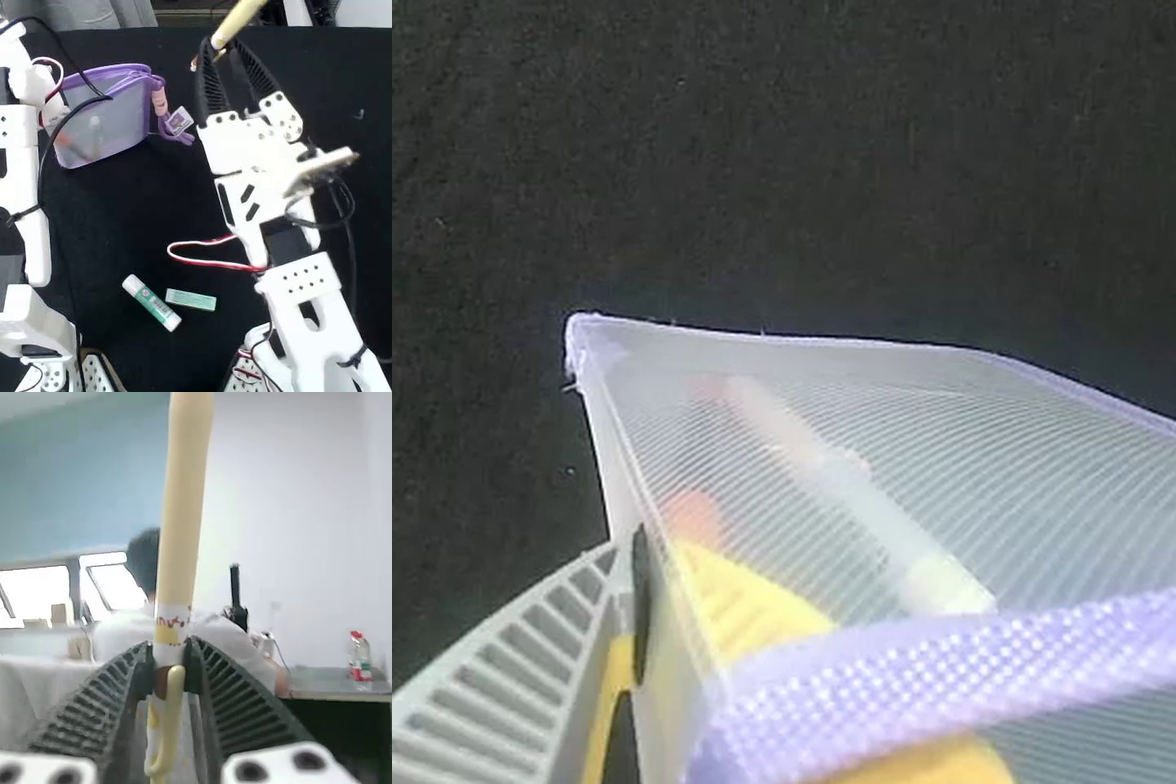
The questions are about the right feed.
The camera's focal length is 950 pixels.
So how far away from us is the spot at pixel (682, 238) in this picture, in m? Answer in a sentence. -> The distance from the camera to the spot at pixel (682, 238) is 0.266 m.
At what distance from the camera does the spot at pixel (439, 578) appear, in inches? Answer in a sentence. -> In camera coordinates, the spot at pixel (439, 578) has a depth of 10.2 in.
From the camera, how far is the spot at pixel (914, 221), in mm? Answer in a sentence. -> Measured from the camera, the spot at pixel (914, 221) is 278 mm away.
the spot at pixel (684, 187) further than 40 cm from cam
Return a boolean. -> False
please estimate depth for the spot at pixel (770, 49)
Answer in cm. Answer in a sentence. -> The spot at pixel (770, 49) lies at roughly 26.7 cm from the camera.
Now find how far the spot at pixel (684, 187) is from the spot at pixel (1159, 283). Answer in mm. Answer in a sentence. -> The distance of the spot at pixel (1159, 283) from the spot at pixel (684, 187) is about 146 mm.
